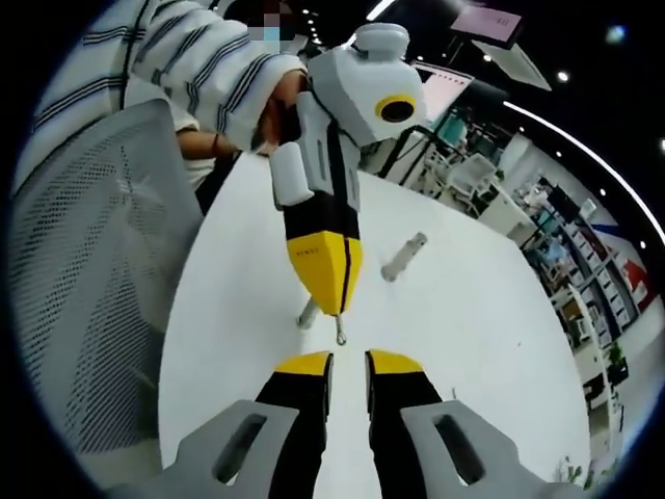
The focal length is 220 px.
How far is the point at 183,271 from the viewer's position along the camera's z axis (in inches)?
7.49

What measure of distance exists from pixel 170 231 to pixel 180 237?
0.018 m

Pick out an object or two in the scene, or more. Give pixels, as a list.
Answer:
- small cotter pin [340,331]

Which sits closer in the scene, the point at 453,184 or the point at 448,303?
the point at 448,303

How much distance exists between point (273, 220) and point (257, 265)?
83mm

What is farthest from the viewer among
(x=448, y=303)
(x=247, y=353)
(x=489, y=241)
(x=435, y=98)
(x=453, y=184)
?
(x=453, y=184)

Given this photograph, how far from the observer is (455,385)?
8.78 inches

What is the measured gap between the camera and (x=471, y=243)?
0.542m

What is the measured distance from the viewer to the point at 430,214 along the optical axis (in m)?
0.543

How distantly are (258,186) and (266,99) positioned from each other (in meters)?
0.227

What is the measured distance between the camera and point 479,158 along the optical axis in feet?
5.758

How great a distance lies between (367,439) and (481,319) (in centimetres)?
30.1

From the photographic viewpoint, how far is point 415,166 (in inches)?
71.85

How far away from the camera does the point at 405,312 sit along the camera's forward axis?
0.279 m

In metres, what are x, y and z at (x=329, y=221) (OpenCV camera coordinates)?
(-0.007, -0.017, 0.114)

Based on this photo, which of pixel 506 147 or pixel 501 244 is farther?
pixel 506 147

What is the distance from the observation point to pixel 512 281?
52.8 centimetres

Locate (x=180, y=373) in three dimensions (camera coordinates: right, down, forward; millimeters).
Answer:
(-138, 101, 128)
